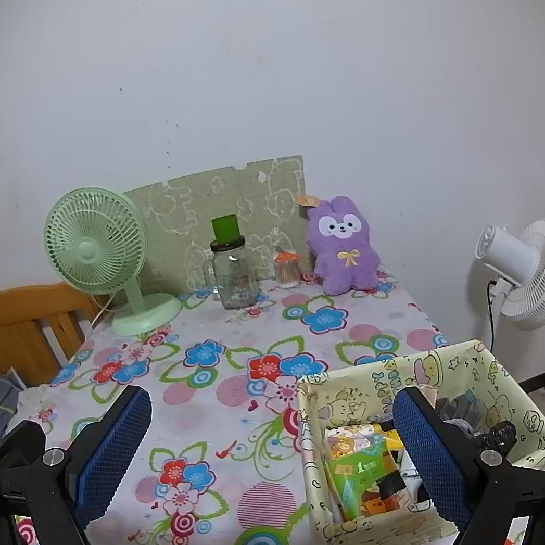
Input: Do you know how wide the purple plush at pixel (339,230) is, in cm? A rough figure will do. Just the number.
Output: 12
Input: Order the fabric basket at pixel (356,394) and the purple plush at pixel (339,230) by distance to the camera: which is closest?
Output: fabric basket
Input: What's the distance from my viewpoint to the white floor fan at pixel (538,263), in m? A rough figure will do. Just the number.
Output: 0.56
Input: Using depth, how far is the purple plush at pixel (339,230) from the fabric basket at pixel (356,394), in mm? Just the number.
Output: 428
